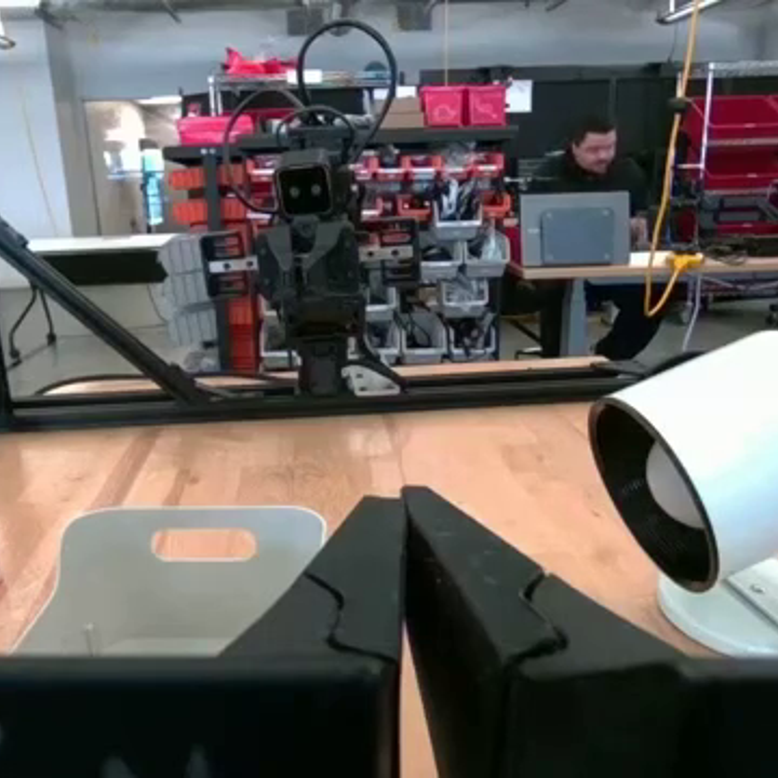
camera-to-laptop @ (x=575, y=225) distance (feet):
7
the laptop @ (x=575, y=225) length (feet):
1
